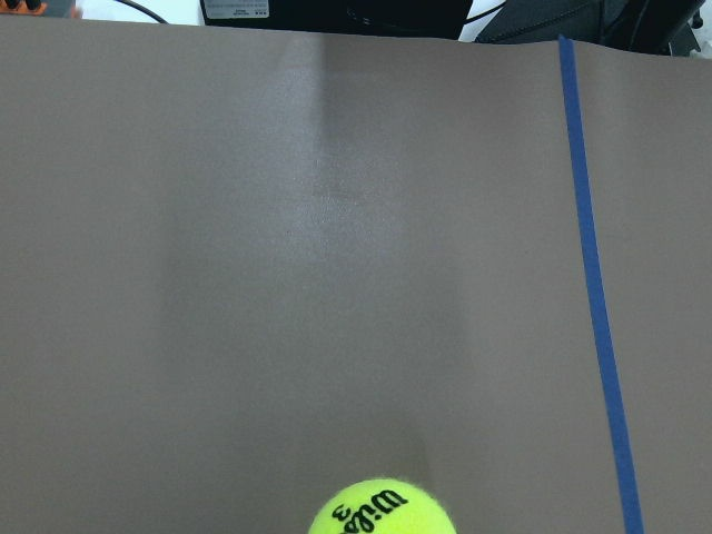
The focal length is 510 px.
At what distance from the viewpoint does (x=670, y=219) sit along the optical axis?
0.324m

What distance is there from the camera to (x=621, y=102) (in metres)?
0.349

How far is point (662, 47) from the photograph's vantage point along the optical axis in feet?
1.345

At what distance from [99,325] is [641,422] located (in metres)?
0.298

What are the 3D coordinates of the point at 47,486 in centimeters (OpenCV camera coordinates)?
(-14.8, 10.6, 24.5)

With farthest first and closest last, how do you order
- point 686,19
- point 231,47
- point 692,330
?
point 686,19
point 231,47
point 692,330

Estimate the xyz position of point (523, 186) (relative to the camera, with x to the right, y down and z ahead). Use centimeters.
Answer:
(10.5, -4.9, 32.1)

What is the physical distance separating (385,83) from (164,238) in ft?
0.559

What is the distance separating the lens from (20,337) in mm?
264

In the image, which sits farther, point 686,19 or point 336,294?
point 686,19

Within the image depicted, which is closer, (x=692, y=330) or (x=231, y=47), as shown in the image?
(x=692, y=330)

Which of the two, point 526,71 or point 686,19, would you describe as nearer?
point 526,71

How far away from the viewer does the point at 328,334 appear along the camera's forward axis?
0.281 meters

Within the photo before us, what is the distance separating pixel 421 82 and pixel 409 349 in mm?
176

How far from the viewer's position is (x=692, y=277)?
1.028ft

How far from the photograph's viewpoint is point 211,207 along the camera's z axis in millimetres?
297

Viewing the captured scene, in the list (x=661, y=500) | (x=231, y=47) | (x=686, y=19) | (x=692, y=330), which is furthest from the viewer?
(x=686, y=19)

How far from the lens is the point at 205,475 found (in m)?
0.253

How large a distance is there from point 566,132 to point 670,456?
7.98 inches

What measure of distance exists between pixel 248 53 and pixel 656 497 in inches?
13.84

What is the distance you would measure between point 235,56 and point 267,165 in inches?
3.21

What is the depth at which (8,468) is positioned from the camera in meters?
0.245

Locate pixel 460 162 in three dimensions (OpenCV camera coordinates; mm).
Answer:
(65, -64, 322)
